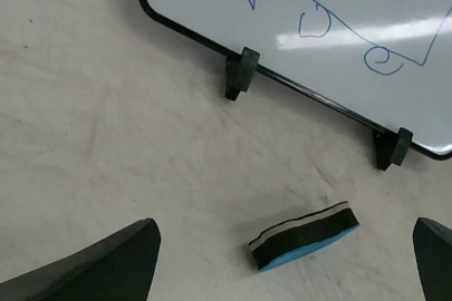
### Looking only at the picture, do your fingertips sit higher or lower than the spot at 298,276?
The fingertips are higher in the picture.

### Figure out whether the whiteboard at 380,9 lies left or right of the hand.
Right for the whiteboard at 380,9.

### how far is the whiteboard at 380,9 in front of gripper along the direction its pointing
Looks like 246 millimetres.

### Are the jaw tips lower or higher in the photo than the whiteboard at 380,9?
The jaw tips are lower in the photo.

